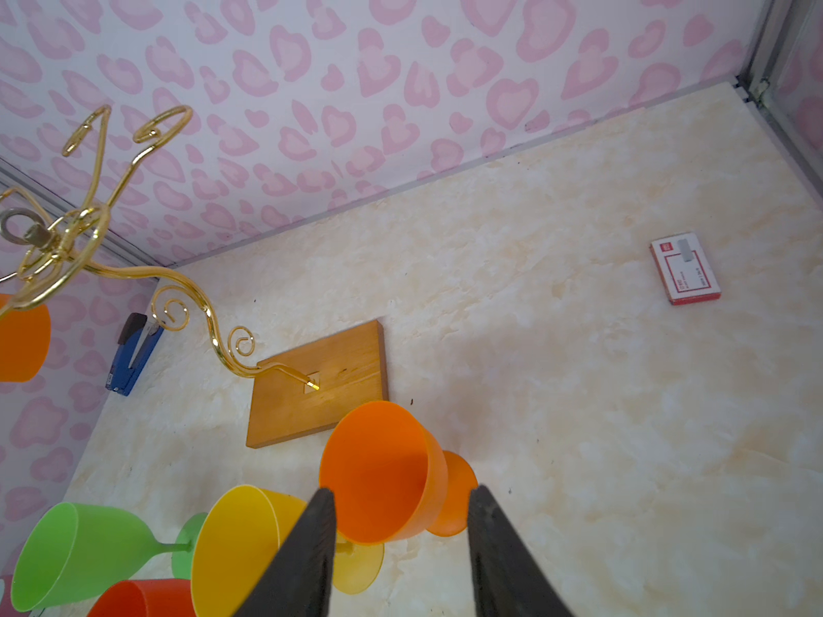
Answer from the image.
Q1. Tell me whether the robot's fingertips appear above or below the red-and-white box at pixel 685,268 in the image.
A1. below

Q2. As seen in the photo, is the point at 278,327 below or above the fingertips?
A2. above

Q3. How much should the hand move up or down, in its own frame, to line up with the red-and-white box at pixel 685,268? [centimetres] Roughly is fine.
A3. down: 3

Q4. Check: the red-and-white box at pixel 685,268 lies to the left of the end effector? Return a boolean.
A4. false

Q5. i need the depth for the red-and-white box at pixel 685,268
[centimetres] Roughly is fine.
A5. 35

